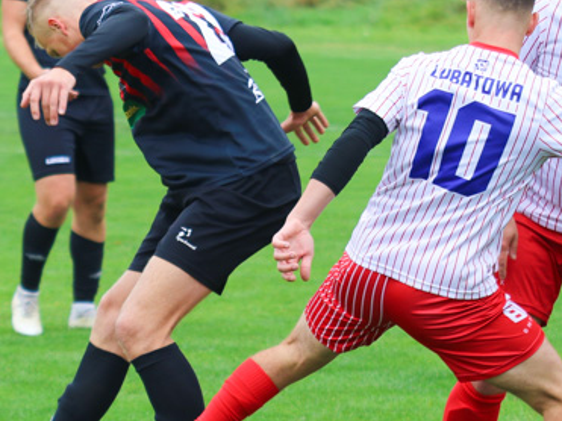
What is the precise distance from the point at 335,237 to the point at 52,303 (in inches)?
185

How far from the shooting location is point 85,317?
58.1 feet

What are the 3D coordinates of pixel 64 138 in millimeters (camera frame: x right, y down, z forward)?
(-1263, -419, 16694)

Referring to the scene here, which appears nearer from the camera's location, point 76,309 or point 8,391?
point 8,391

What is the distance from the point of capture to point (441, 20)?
74.0m

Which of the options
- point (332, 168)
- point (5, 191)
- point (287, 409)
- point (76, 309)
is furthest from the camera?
point (5, 191)

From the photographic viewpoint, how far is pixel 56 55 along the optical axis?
34.3 feet

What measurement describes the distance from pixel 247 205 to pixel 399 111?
163 cm

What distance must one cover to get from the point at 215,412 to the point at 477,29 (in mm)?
1528

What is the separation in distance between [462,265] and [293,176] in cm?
198

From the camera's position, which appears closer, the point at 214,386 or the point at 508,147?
the point at 508,147

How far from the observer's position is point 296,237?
27.4ft

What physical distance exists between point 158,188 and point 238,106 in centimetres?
1932

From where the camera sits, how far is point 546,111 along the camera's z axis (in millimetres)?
8702

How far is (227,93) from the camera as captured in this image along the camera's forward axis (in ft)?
33.6

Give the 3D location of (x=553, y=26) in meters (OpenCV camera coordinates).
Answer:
(0.97, -0.66, 10.13)

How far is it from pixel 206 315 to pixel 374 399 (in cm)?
437

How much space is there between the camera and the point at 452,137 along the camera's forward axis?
8672mm

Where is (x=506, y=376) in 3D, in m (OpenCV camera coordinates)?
(0.71, 0.52, 8.96)

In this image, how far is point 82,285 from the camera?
17740 millimetres

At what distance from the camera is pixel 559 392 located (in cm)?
906

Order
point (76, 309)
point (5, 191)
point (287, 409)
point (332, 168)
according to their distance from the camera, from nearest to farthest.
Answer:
point (332, 168) < point (287, 409) < point (76, 309) < point (5, 191)

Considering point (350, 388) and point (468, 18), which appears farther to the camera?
point (350, 388)
